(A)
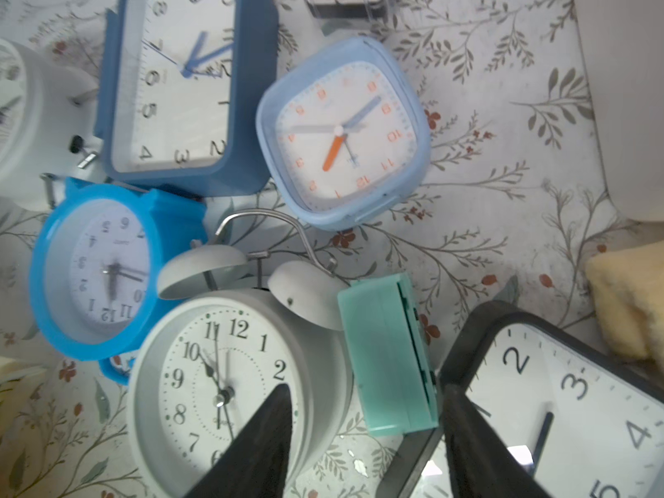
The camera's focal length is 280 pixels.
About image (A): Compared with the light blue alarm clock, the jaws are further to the right in the image.
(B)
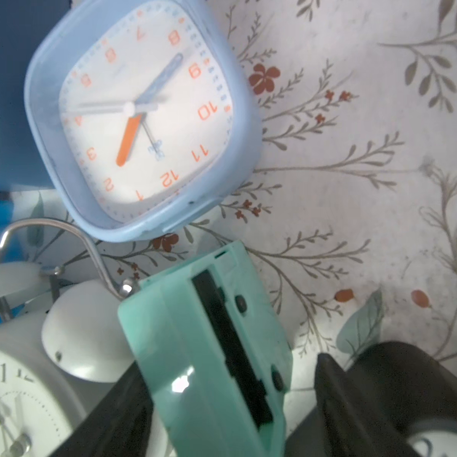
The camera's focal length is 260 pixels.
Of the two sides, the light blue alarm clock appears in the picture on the left.
